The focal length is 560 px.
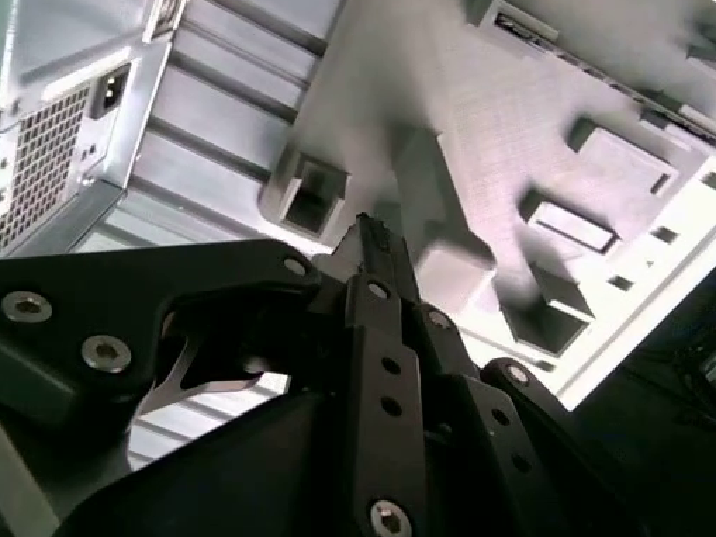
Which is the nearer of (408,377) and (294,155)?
(408,377)

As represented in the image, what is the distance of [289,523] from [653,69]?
0.311 metres

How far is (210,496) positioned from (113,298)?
0.036 metres

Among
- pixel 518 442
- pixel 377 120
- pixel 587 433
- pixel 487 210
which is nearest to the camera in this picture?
pixel 518 442

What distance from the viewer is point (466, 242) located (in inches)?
7.80

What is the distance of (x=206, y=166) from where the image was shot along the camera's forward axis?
0.328m

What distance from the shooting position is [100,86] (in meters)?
0.252

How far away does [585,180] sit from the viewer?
0.326m

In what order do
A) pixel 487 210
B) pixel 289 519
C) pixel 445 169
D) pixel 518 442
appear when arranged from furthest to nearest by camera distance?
pixel 487 210
pixel 445 169
pixel 518 442
pixel 289 519

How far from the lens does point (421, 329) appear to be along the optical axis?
0.407ft

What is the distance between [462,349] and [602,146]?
0.744 ft

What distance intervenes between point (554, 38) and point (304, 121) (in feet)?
0.432

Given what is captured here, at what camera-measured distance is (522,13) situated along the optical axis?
0.260 metres

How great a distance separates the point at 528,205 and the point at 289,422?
27.7cm

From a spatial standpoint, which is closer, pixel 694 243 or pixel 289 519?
pixel 289 519

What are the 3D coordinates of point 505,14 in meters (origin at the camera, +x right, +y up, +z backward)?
(0.067, 0.116, -0.261)

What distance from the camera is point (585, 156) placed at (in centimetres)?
30.9

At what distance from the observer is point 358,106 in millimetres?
306

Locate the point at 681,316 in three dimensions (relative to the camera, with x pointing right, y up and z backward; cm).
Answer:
(74.0, -11.2, -129.9)

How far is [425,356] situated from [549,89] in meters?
0.233

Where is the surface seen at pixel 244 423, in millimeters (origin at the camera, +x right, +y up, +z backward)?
(-16, -22, -79)

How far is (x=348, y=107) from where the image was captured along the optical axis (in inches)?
12.05

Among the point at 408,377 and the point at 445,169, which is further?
the point at 445,169
